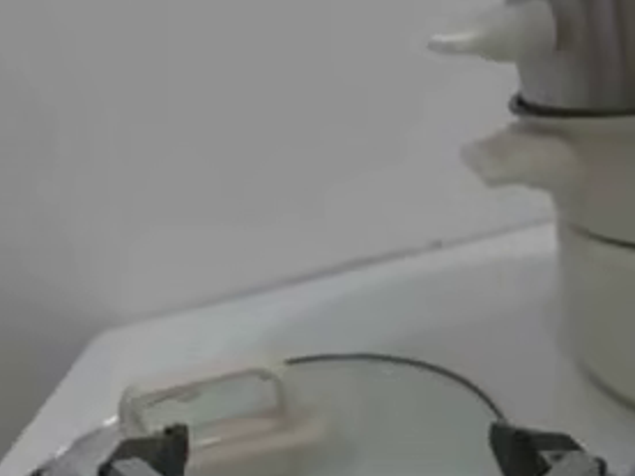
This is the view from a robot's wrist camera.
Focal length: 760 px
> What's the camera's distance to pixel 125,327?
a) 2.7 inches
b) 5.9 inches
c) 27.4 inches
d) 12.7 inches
c
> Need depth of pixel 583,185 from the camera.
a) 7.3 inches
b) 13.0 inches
b
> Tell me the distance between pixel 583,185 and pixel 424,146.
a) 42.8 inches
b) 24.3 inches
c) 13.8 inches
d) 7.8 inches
c
